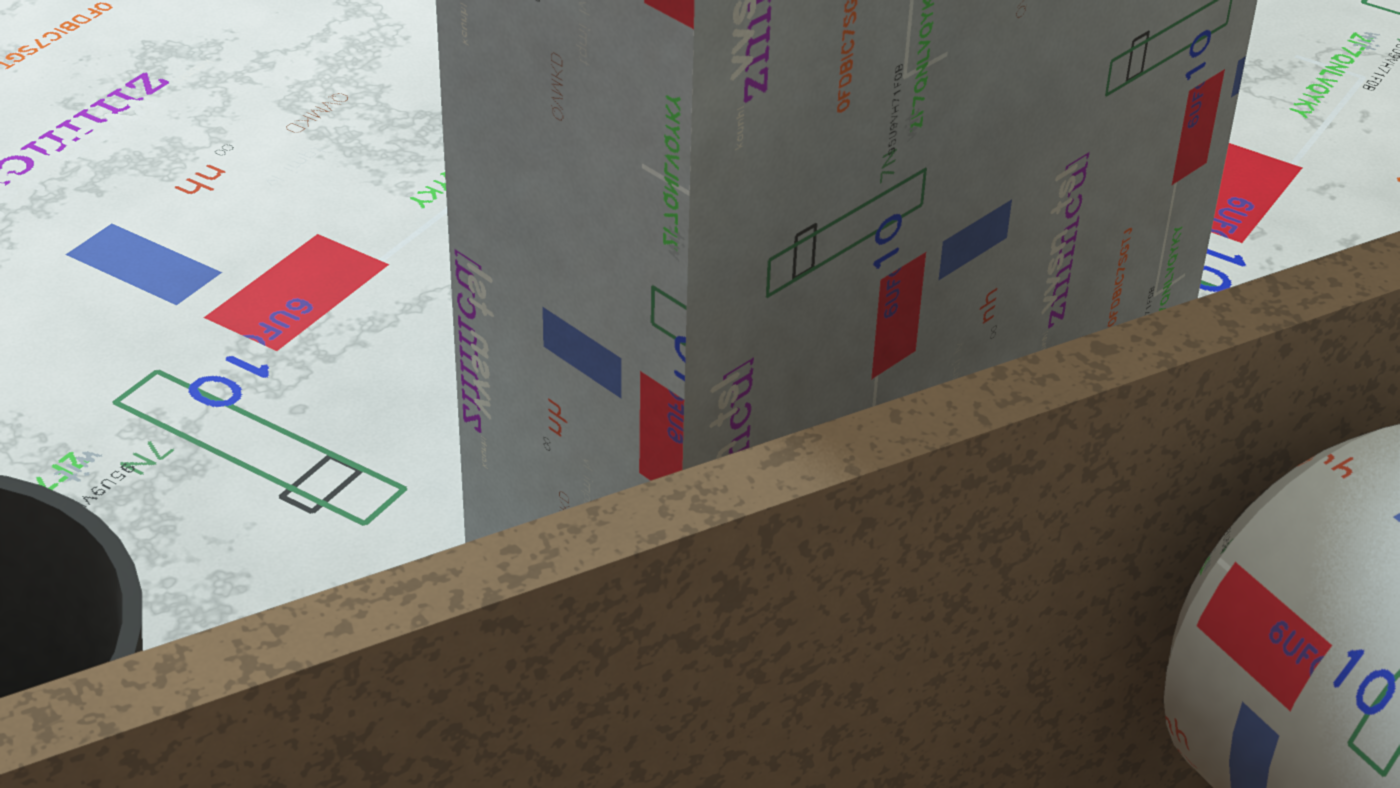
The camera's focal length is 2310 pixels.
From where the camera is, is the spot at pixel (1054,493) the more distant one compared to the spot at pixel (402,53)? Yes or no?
no
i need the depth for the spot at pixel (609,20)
It's 371 millimeters away.
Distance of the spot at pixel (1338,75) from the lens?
669 millimeters from the camera.
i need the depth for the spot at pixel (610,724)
It's roughly 350 millimeters from the lens.
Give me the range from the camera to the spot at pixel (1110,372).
Around 366 millimeters.
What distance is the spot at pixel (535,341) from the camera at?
It's about 430 millimeters away.
